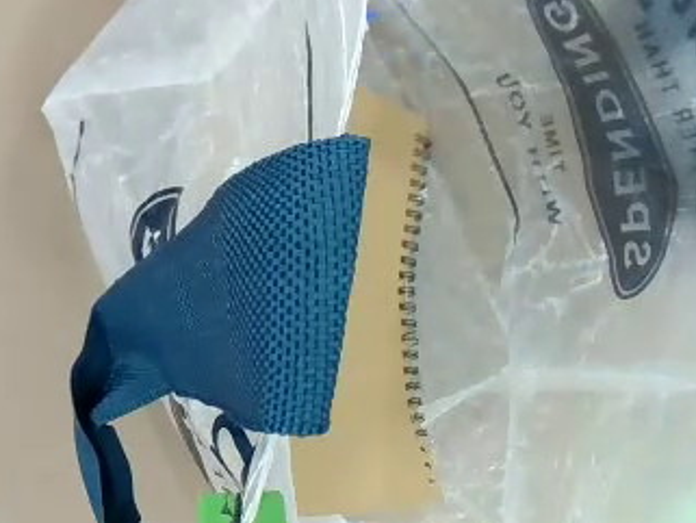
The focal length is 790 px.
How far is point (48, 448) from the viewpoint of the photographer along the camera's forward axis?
35.1 cm

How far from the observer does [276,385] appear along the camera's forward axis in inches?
4.37

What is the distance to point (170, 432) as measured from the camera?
1.233 ft

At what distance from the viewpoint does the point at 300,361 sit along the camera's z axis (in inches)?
4.39

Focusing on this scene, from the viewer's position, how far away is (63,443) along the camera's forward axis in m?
0.354
